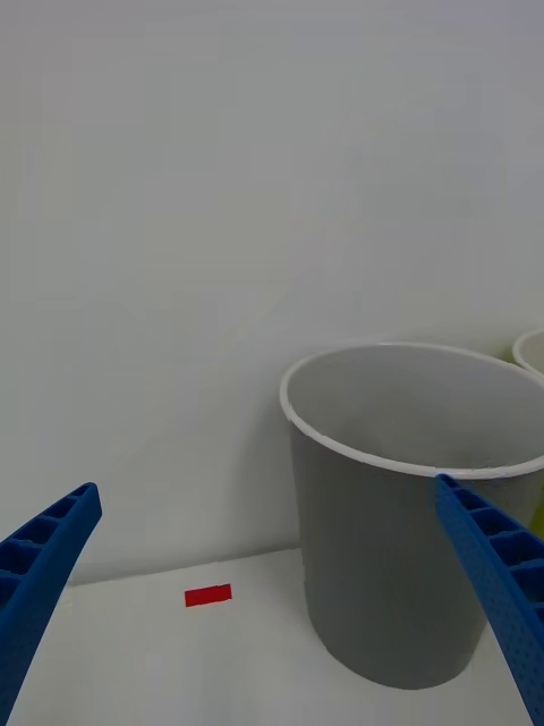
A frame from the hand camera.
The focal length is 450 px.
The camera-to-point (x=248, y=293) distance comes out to 38.9 cm.
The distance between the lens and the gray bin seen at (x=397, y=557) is 28.9 cm.
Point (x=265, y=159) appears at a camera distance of 35.4 cm.
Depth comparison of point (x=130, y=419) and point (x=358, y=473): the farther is point (x=130, y=419).
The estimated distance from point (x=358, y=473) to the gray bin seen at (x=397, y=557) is 7.1 cm.
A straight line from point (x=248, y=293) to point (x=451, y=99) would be 23.3 cm long.
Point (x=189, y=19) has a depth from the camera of 31.2 cm.
